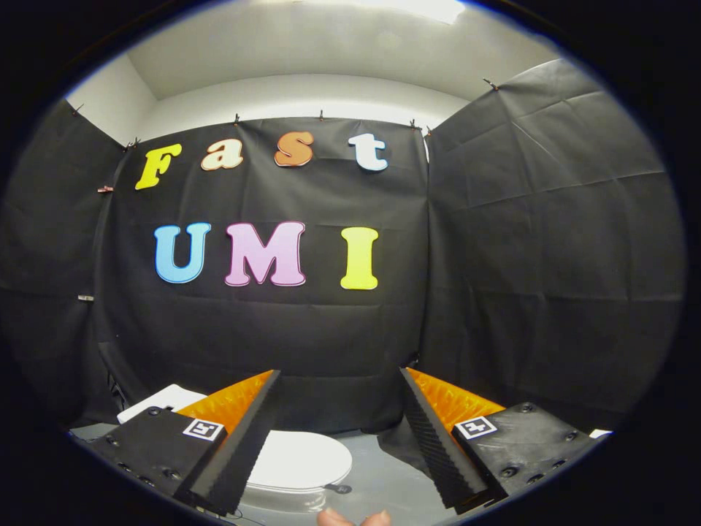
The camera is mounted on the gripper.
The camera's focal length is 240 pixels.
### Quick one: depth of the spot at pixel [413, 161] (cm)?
115.0cm

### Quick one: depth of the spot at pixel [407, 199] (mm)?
1123mm

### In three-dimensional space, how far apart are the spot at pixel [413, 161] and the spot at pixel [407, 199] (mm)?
282mm

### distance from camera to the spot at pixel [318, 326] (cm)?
100.8cm

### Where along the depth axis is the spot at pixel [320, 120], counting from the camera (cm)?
111.0cm

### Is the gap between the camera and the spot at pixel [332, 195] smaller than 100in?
Yep

